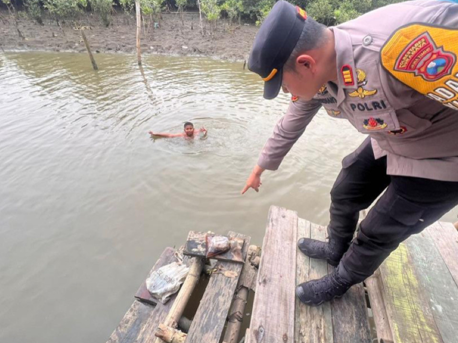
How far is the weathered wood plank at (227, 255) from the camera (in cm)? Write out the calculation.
Edge pixels: (208, 257), (244, 257)
Physical size ≈ 32.9 cm
Apparent size = 244 - 208 = 36 px
Focal length ≈ 260 px
Distance = focal length * physical size / apparent size = 260 * 32.9 / 36 = 237.6 cm
